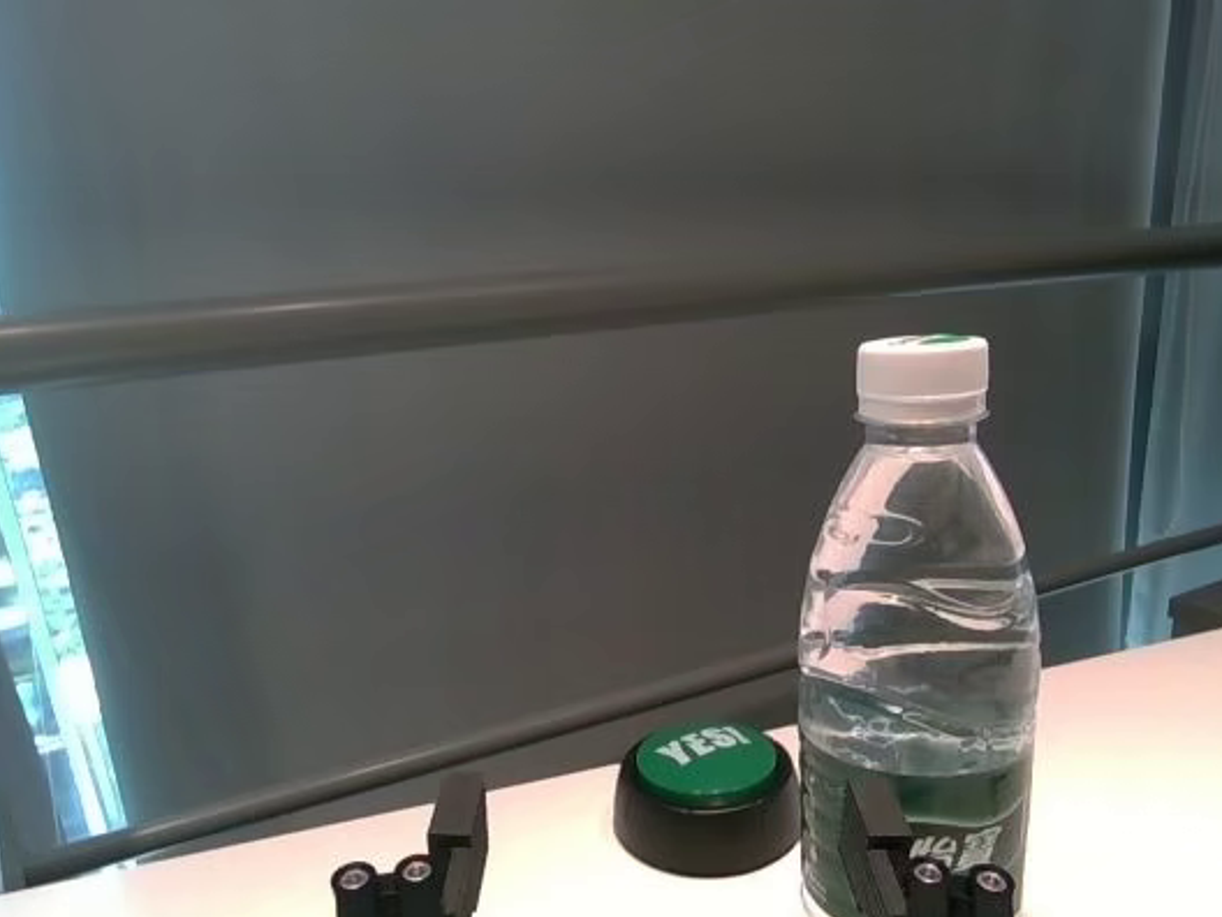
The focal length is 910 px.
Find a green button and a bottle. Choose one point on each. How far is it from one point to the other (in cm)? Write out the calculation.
Green button: pixel (695, 765), depth ≈ 39.9 cm
Bottle: pixel (919, 635), depth ≈ 21.9 cm
Difference in the image plane ≈ 8.3 cm
Depth difference = 39.9 - 21.9 = 18.0 cm
Distance = sqrt(difference in the image plane^2 + depth difference^2) = sqrt(8.3^2 + 18.0^2) = 19.8 cm
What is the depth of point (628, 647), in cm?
104.4
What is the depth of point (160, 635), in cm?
84.7
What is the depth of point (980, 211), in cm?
108.3
